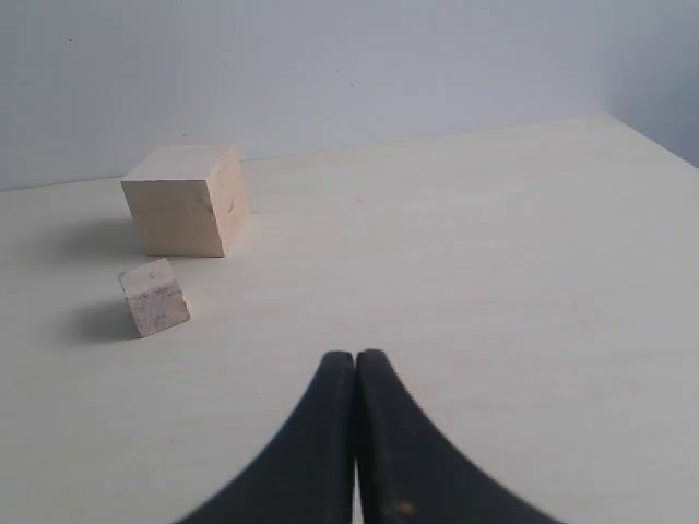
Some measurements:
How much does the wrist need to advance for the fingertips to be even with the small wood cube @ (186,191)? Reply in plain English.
The approach depth from the fingertips to the small wood cube @ (186,191) is about 13.2 inches.
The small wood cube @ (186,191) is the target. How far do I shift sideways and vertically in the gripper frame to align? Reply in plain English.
To center the small wood cube @ (186,191) on the tool axis, the gripper moves 5.2 inches left and 1.8 inches down.
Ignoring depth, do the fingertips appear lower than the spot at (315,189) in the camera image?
Yes.
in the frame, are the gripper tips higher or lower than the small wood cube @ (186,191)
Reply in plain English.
The gripper tips are lower in the frame.
